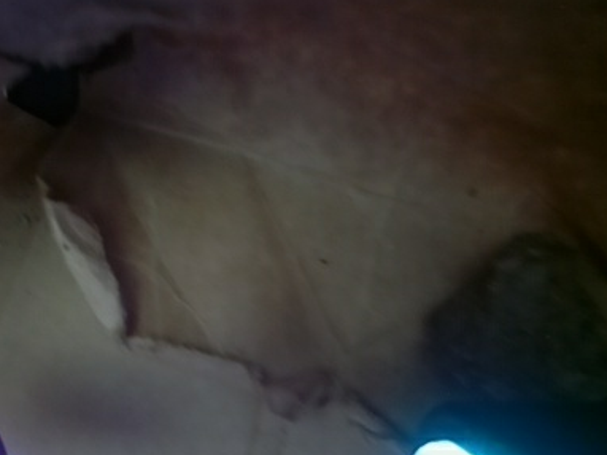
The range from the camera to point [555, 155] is 11.9 cm.
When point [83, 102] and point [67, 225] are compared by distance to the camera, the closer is point [67, 225].
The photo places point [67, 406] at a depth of 10.4 cm.
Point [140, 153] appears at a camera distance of 11.5 cm.
